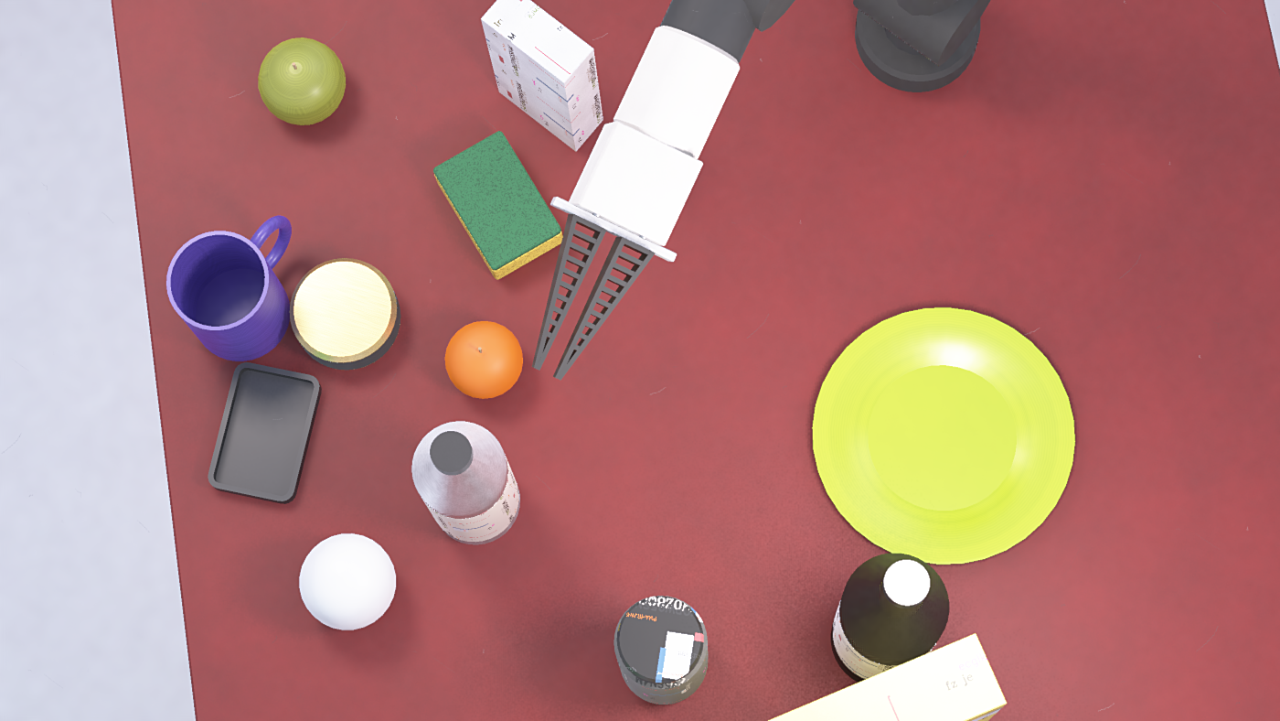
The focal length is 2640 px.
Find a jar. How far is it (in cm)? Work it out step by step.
Pixel: (662, 650)
Edges: (615, 652), (707, 648)
Apparent span = √((707 − 615)² + (652 − 648)²) = 92 px
Real span ≈ 6.6 cm
Depth = focal length × real span ÷ apparent span = 2640 × 6.6 ÷ 92 = 189.4 cm
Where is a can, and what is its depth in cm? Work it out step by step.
Pixel: (345, 314)
Edges: (320, 264), (369, 363)
Apparent span = √((369 − 320)² + (363 − 264)²) = 110 px
Real span ≈ 9.0 cm
Depth = focal length × real span ÷ apparent span = 2640 × 9.0 ÷ 110 = 216.0 cm
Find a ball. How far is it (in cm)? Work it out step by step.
Pixel: (347, 581)
Edges: (347, 533), (347, 629)
Apparent span = 629 − 533 = 96 px
Real span ≈ 7.2 cm
Depth = focal length × real span ÷ apparent span = 2640 × 7.2 ÷ 96 = 198.0 cm
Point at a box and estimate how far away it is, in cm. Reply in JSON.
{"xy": [544, 69], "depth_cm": 197.9}
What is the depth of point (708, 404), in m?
2.085
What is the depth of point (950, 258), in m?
2.107
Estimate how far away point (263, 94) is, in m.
2.106
